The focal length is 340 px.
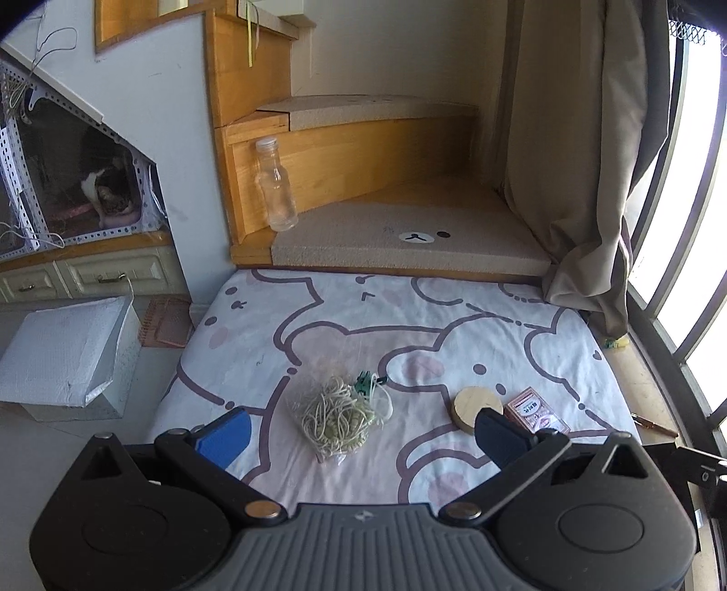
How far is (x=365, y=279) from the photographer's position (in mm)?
609

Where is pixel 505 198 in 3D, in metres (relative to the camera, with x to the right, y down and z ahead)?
(0.365, -0.341, 0.764)

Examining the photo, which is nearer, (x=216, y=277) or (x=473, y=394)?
(x=473, y=394)

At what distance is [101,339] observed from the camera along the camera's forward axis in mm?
536

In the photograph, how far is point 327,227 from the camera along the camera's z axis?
634mm

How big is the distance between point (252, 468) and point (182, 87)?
57.7 cm

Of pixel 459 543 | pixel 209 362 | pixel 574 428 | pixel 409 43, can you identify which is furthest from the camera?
pixel 409 43

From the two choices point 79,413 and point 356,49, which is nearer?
point 79,413

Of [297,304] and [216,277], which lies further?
[216,277]

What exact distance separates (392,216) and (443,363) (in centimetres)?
36.0

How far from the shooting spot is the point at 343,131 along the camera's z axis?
2.033 ft

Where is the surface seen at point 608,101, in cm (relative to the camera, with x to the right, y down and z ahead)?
(42.8, -40.2, 36.6)

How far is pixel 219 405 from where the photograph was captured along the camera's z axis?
40.8 centimetres

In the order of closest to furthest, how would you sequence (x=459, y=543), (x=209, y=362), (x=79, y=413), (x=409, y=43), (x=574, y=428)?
(x=459, y=543) → (x=574, y=428) → (x=209, y=362) → (x=79, y=413) → (x=409, y=43)

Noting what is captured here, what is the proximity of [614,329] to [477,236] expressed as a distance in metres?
0.36

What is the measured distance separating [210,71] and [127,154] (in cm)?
28.3

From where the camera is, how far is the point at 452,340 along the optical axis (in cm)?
50.5

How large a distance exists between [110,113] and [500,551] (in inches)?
29.00

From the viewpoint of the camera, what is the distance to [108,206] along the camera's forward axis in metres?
0.59

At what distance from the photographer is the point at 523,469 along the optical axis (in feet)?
0.24

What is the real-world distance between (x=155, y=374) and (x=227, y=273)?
0.913 feet

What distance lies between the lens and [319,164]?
638mm

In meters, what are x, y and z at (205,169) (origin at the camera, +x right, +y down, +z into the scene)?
(-0.273, -0.282, 0.495)
